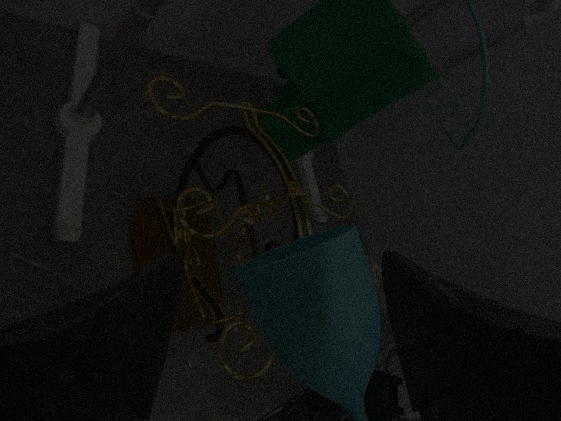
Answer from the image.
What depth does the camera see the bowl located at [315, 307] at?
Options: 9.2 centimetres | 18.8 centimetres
18.8 centimetres
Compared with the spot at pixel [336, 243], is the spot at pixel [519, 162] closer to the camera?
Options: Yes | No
No
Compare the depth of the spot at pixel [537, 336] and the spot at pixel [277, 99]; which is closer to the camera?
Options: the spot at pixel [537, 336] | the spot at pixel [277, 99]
the spot at pixel [537, 336]
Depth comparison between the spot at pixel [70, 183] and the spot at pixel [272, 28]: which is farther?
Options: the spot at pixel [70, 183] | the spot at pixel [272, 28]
the spot at pixel [272, 28]
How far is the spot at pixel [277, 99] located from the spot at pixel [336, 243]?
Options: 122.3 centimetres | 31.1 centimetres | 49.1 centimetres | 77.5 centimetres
49.1 centimetres
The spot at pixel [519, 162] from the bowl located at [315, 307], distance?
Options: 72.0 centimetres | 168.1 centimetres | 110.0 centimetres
72.0 centimetres
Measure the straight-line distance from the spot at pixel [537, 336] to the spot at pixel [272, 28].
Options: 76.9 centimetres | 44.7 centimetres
76.9 centimetres
